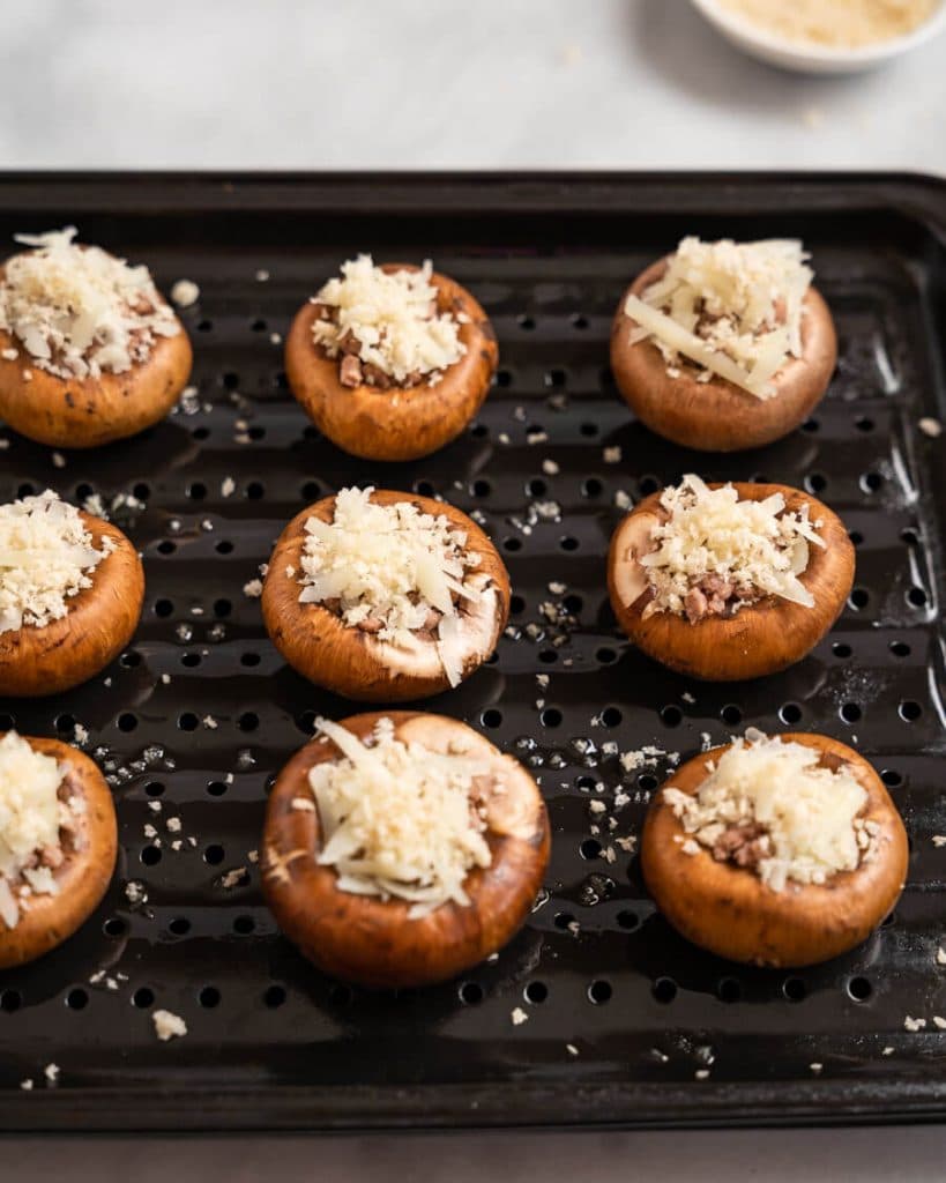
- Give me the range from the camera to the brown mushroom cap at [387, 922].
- approximately 15.2 inches
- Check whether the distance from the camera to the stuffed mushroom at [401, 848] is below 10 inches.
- no
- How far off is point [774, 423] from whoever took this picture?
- approximately 18.0 inches
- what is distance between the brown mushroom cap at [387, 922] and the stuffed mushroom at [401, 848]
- approximately 0.5 inches
